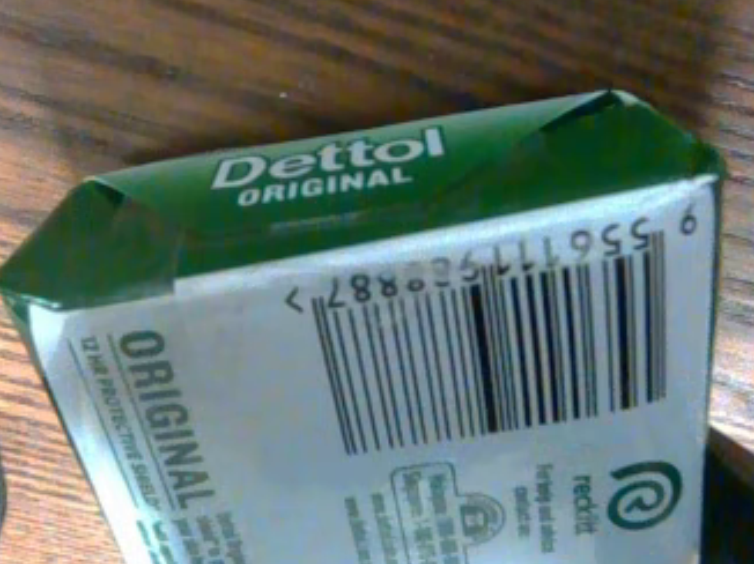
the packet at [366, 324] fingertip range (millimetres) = 48
